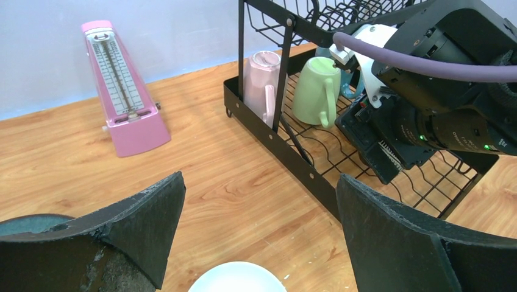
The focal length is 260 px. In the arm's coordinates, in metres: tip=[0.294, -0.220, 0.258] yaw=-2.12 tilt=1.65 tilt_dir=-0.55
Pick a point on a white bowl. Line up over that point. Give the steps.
White bowl: at (236, 276)
Going straight down, the gripper lands: below the picture
Gap right in the picture ≈ -0.018 m
Gap up in the picture ≈ 0.009 m
Picture right, in the arm's axes = (cos(yaw), sin(yaw)) = (cos(-2.12), sin(-2.12)) = (-0.522, -0.853)
Picture up, in the arm's axes = (-sin(yaw), cos(yaw)) = (0.853, -0.522)
Move = gap right · picture right + gap up · picture up = -0.018 · (-0.522, -0.853) + 0.009 · (0.853, -0.522) = (0.017, 0.011) m
New position = tip + move = (0.294, -0.220) + (0.017, 0.011) = (0.311, -0.209) m
Distance to move = √(0.017² + 0.011²) = 0.02025 m
Lined up before moving (within 0.02 m)? 0.02025 ≥ 0.02, so no
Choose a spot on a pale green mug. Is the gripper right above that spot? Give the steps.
Pale green mug: at (318, 86)
Going straight down, the gripper lands: below the picture
Gap right in the picture ≈ 0.102 m
Gap up in the picture ≈ 0.293 m
Picture right, in the arm's axes = (cos(yaw), sin(yaw)) = (cos(-2.12), sin(-2.12)) = (-0.522, -0.853)
Picture up, in the arm's axes = (-sin(yaw), cos(yaw)) = (0.853, -0.522)
Move = gap right · picture right + gap up · picture up = 0.102 · (-0.522, -0.853) + 0.293 · (0.853, -0.522) = (0.197, -0.240) m
New position = tip + move = (0.294, -0.220) + (0.197, -0.240) = (0.491, -0.460) m
Distance to move = √(0.197² + (-0.240)²) = 0.310 m
Lined up (within 0.02 m)? 0.310 ≥ 0.02, so no
